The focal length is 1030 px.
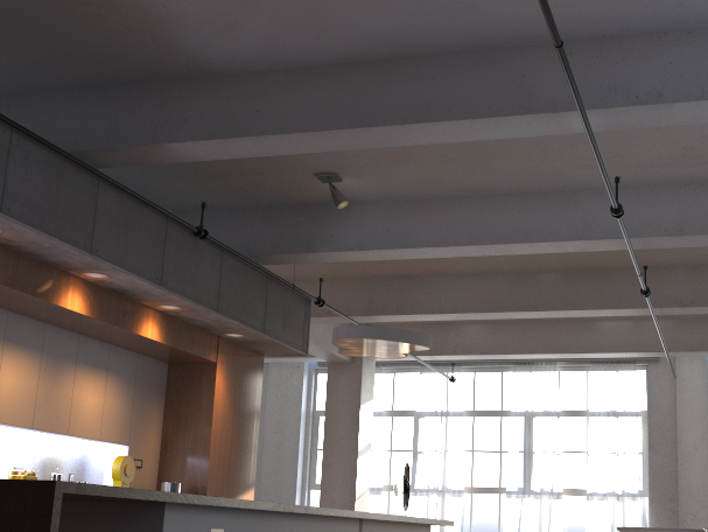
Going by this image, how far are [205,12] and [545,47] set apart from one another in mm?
2195

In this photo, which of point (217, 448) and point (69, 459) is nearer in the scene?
point (69, 459)

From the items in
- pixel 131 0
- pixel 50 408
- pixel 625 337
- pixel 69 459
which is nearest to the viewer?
pixel 131 0

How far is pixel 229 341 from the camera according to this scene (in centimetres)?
1083

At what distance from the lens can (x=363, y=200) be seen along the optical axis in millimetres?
10127

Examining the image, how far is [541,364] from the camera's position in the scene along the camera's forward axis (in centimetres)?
1768

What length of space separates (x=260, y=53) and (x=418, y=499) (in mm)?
12056

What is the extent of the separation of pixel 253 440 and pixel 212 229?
2.37 m

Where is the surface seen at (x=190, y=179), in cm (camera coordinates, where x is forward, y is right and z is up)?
(982, -152, 81)

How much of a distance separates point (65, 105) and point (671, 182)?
5162mm

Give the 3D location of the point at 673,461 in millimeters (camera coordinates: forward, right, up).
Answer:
(16538, 5237, -3202)

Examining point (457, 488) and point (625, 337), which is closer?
point (625, 337)

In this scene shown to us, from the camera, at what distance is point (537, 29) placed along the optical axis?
659 cm

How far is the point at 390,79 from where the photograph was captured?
278 inches

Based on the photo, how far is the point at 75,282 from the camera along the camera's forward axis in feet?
27.6

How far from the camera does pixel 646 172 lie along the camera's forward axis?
8922mm

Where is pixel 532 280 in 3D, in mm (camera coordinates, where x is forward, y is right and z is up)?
(12359, 2156, -176)

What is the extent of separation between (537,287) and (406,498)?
4.98 m

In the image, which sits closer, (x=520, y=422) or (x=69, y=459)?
(x=69, y=459)

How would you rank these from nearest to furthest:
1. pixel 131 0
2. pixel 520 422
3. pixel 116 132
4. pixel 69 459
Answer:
pixel 131 0 < pixel 116 132 < pixel 69 459 < pixel 520 422

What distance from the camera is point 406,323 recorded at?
15799 mm

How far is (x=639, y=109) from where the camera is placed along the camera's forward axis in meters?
6.46

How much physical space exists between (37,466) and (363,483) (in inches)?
286
